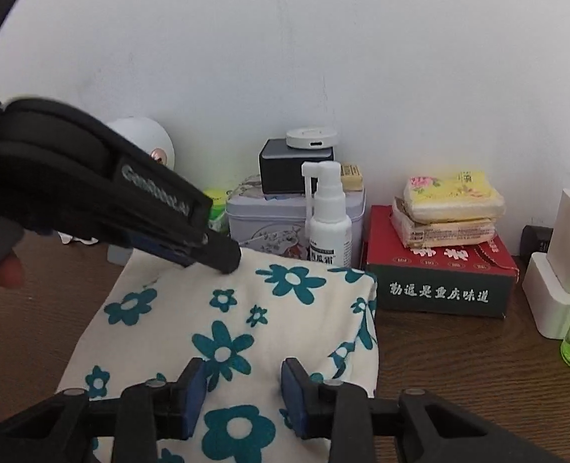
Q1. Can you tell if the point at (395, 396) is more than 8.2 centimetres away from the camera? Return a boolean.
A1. True

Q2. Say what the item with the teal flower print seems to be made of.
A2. It seems to be made of soft fabric.

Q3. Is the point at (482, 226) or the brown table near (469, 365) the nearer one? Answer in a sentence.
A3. That's the brown table near (469, 365).

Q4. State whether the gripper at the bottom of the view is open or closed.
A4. Open

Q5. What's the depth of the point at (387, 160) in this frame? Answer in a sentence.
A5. That's 30.3 centimetres.

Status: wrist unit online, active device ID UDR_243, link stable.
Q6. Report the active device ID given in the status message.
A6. UDR_243

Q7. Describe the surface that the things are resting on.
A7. They are on a dark brown tabletop against a pale wall.

